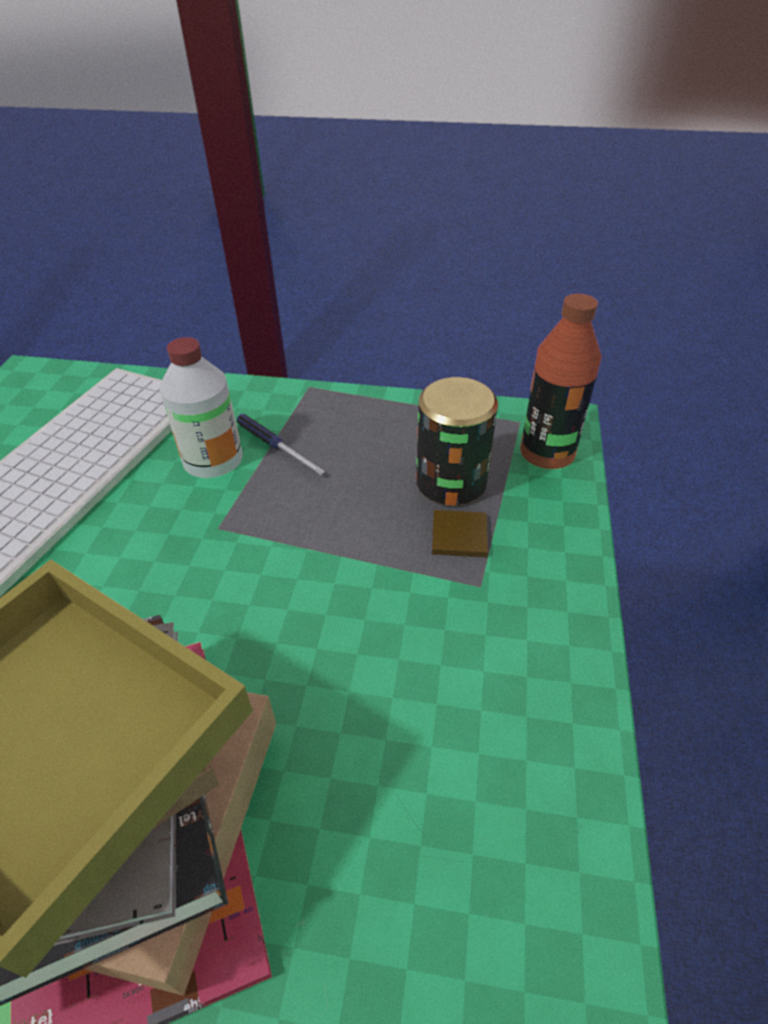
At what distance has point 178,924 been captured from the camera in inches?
14.03

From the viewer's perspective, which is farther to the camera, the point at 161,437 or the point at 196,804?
the point at 161,437

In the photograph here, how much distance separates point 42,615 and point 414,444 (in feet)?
1.395

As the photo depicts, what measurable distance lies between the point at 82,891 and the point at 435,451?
43.2 centimetres

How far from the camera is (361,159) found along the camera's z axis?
384.4 centimetres

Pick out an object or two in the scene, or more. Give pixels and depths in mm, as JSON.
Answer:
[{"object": "can", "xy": [455, 440], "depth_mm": 593}, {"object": "keyboard", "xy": [74, 465], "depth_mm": 686}]

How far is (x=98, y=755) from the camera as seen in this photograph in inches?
13.94

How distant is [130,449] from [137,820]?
18.64 inches

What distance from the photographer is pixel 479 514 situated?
63.9 centimetres

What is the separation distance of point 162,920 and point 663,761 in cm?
121.0

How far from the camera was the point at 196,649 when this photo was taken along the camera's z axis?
530 mm

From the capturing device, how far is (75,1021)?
0.363m

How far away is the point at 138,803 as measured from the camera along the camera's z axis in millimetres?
311

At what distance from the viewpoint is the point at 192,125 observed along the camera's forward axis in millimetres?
4357

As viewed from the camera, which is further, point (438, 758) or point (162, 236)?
point (162, 236)

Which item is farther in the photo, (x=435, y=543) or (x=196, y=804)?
(x=435, y=543)

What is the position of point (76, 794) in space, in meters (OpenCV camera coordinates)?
(-0.161, 0.148, 0.340)

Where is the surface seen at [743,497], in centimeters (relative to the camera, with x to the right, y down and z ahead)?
(101.6, -4.1, 182.8)
